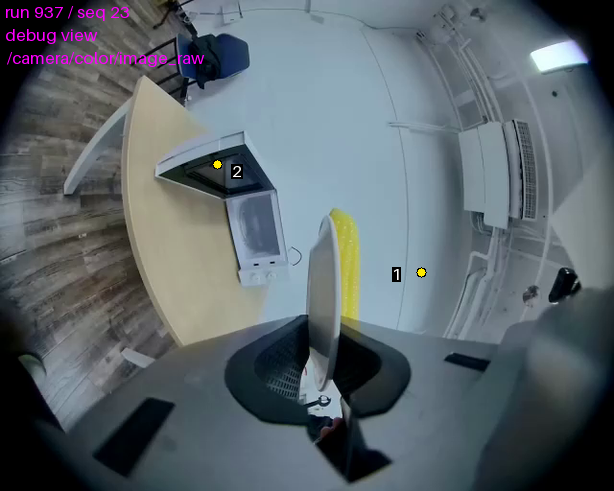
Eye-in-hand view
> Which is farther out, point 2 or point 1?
point 1
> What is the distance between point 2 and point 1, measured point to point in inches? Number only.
73.7
